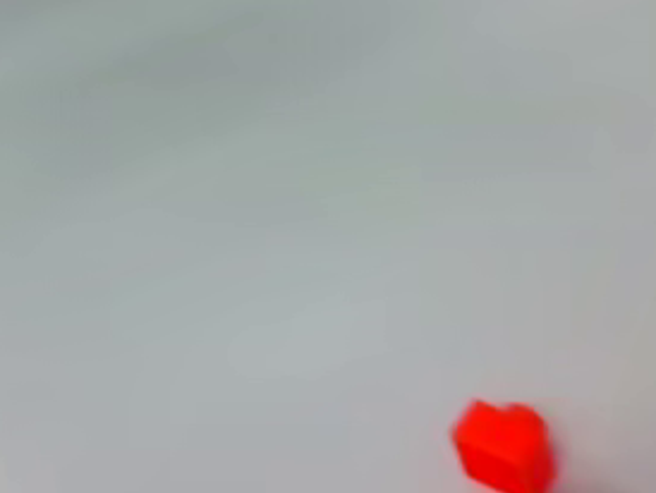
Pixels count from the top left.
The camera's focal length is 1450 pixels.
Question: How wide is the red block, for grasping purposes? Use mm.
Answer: Somewhere near 20 millimetres.

